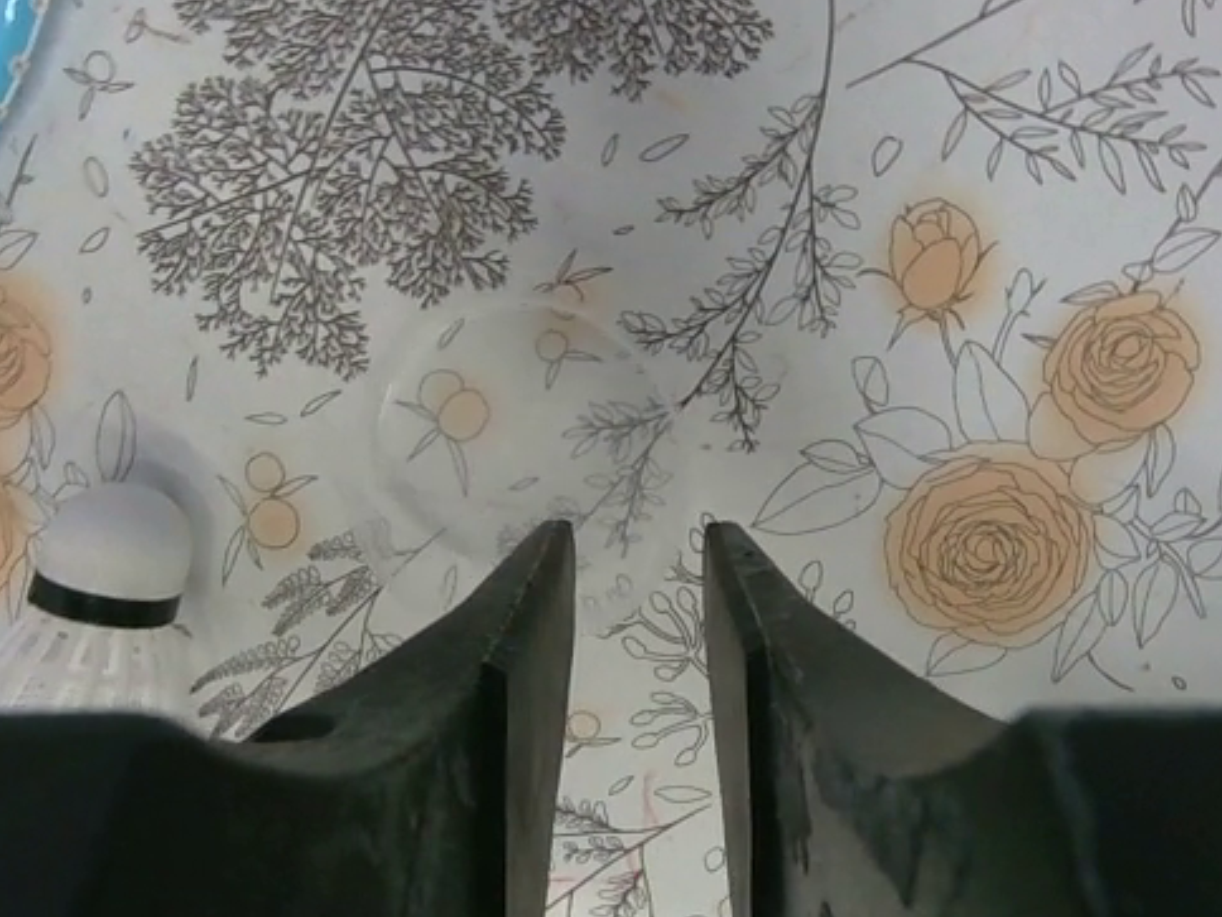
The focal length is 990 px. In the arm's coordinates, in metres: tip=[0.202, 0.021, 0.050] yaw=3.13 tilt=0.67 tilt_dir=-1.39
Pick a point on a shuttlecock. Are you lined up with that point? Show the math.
Shuttlecock: pixel (97, 642)
Where the gripper would land if lowered vertically: (667, 476)
Gap right in the picture ~ -0.103 m
Gap up in the picture ~ -0.027 m
Picture right, in the arm's axes = (cos(yaw), sin(yaw)) = (cos(3.13), sin(3.13)) = (-1.000, 0.012)
Picture up, in the arm's axes = (-sin(yaw), cos(yaw)) = (-0.012, -1.000)
Move = gap right * picture right + gap up * picture up = -0.103 * (-1.000, 0.012) + (-0.027) * (-0.012, -1.000) = (0.103, 0.026) m
Goal = tip + move = (0.202, 0.021) + (0.103, 0.026) = (0.305, 0.047) m
Length of the move = sqrt(0.103**2 + 0.026**2) = 0.106 m
Lined up (within 0.02 m)? 0.106 >= 0.02, so no
